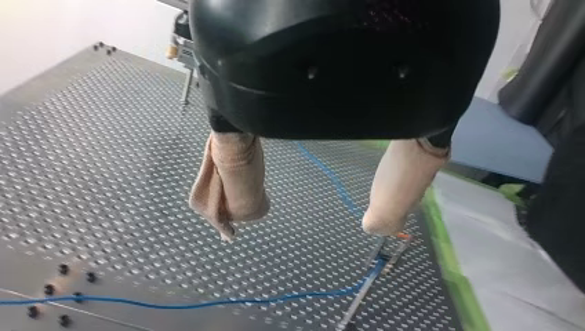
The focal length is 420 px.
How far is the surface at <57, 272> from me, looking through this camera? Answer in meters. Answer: 0.462 m.
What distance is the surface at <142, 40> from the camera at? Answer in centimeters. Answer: 140.2 cm.
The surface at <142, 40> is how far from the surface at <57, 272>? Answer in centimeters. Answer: 112.4 cm.
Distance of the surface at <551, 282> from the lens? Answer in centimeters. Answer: 83.1 cm.
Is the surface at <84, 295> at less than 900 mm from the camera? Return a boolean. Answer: True
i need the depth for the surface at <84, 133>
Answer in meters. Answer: 0.688 m.
